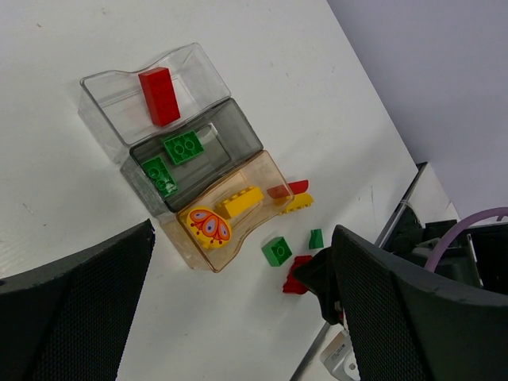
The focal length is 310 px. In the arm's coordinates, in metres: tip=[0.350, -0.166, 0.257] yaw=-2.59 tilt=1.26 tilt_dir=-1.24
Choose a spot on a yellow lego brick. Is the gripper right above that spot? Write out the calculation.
Yellow lego brick: pixel (240, 202)
Where the gripper would land: (123, 263)
Offset right in the picture: about 0.131 m
Offset up in the picture: about 0.086 m
Picture right, in the arm's axes = (cos(yaw), sin(yaw)) = (cos(-2.59), sin(-2.59)) = (-0.852, -0.524)
Picture up, in the arm's axes = (-sin(yaw), cos(yaw)) = (0.524, -0.852)
Move = offset right * picture right + offset up * picture up = 0.131 * (-0.852, -0.524) + 0.086 * (0.524, -0.852) = (-0.067, -0.142) m
New position = tip + move = (0.350, -0.166) + (-0.067, -0.142) = (0.283, -0.308) m
Length of the move = sqrt((-0.067)^2 + (-0.142)^2) = 0.157 m
Lined up (within 0.02 m)? 0.157 >= 0.02, so no
